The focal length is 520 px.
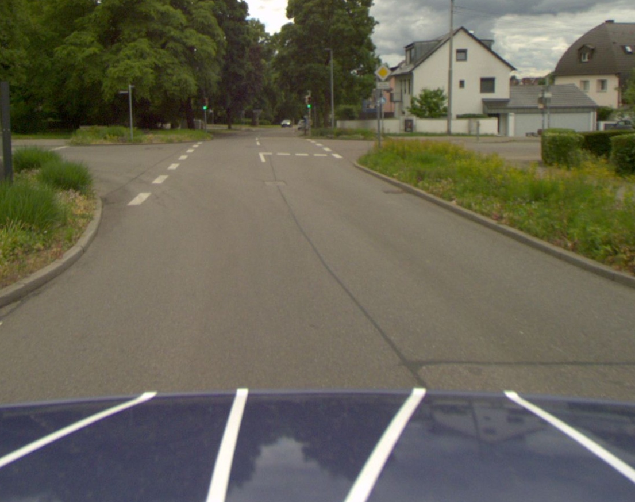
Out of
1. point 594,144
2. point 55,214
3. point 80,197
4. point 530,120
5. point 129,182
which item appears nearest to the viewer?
point 55,214

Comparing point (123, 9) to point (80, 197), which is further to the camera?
point (123, 9)

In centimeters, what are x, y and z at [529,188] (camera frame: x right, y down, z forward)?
(387, -122, 1040)

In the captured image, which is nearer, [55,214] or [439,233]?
[55,214]

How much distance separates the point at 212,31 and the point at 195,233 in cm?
3380

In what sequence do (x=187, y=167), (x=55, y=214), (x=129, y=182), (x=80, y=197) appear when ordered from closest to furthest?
1. (x=55, y=214)
2. (x=80, y=197)
3. (x=129, y=182)
4. (x=187, y=167)

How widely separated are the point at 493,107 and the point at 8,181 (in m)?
40.8

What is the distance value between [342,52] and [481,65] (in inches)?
525

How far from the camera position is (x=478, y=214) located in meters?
8.98

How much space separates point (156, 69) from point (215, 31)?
6.65 meters

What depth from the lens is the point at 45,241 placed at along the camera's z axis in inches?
255

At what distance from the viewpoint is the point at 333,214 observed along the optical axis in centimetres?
999

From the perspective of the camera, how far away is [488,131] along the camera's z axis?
3789 cm

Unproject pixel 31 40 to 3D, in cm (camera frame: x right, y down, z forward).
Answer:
(-1969, -1399, 3156)

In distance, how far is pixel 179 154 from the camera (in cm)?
2067

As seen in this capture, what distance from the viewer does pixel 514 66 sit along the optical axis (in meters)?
43.8

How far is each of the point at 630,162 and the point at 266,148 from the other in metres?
15.7

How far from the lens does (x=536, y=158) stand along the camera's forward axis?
2409cm

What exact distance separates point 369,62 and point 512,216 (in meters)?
35.0

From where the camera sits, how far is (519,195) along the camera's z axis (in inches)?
385

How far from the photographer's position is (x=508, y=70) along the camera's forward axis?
44053mm

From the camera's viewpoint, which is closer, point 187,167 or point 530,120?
point 187,167

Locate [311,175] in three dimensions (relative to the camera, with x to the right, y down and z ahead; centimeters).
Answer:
(-26, -228, 1594)
